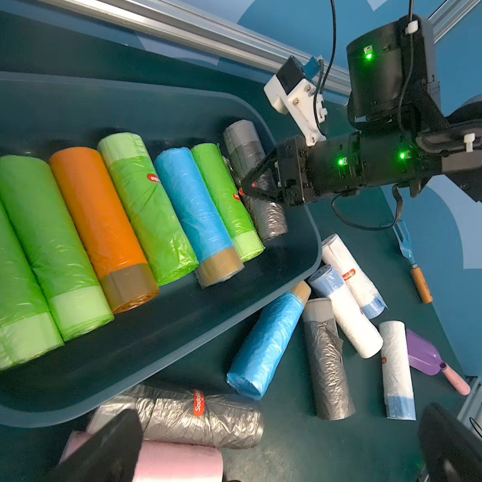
- fingers-to-orange roll located at (89, 194) vertical offset, gripper frame: up 0.020 m
- gripper-frame in-plane TCP move to the bright green roll located at (207, 156): left 0.084 m / up 0.034 m
- gripper advance needed to reach the bright green roll located at (207, 156): 0.282 m
- L/R of the orange roll located at (89, 194) w.r.t. gripper: left
- distance from fingertips to the grey roll located at (323, 341): 0.288 m
